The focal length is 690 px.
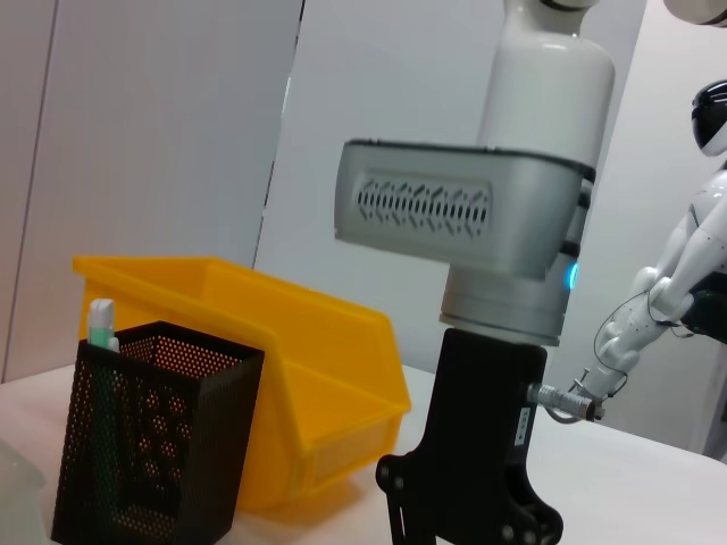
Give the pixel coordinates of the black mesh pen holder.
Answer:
[159,432]

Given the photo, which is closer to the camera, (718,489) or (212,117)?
(718,489)

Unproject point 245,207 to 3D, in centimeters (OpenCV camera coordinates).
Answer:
(-13.5, -8.4, 84.6)

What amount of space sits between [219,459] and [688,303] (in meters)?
1.655

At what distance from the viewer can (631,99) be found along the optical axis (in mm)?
2376

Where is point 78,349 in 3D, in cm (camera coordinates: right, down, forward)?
(-13.7, 3.7, 34.6)

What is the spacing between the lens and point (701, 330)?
73.11 inches

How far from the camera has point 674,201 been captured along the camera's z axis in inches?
93.25

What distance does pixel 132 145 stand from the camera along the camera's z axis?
62.0 cm

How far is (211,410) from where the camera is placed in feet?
1.130

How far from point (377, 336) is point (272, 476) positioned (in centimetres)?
14.3

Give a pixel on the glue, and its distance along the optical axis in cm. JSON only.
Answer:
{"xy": [102, 330], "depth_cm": 34.3}

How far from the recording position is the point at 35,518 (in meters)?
0.294

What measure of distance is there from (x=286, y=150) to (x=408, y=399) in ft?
1.547

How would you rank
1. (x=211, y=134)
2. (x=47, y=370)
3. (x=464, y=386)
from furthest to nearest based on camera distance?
(x=211, y=134), (x=47, y=370), (x=464, y=386)

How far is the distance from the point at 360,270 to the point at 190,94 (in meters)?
0.309

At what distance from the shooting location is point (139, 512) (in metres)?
0.344

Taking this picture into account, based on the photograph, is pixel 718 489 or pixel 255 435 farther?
pixel 718 489

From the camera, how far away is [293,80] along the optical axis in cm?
87.2
